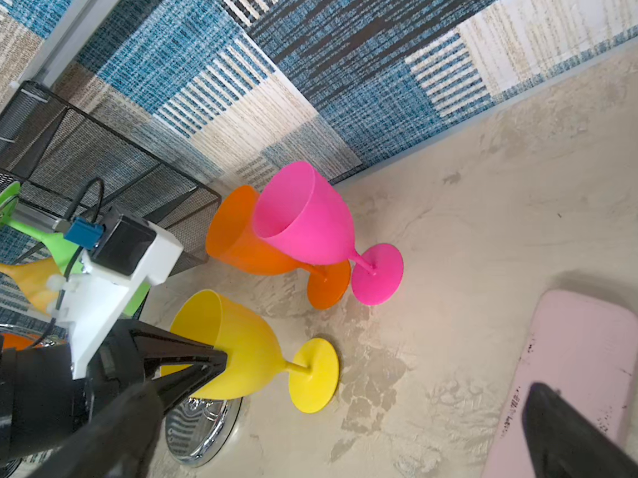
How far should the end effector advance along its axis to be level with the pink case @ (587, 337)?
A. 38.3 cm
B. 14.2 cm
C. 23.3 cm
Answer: B.
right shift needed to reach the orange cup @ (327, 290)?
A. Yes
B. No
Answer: B.
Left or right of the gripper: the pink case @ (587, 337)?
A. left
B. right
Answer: B.
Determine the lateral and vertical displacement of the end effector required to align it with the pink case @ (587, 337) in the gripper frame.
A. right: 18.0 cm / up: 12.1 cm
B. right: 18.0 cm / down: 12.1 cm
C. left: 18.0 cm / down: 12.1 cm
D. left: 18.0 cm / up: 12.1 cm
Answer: B.
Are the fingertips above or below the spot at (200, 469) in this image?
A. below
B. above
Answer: B.
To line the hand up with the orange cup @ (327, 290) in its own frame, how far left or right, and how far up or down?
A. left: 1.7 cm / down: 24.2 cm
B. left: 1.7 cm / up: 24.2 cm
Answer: A.
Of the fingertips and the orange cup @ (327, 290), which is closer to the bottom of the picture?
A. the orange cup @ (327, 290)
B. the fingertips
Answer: B.
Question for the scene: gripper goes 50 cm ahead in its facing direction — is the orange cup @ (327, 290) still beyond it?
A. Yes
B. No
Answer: B.
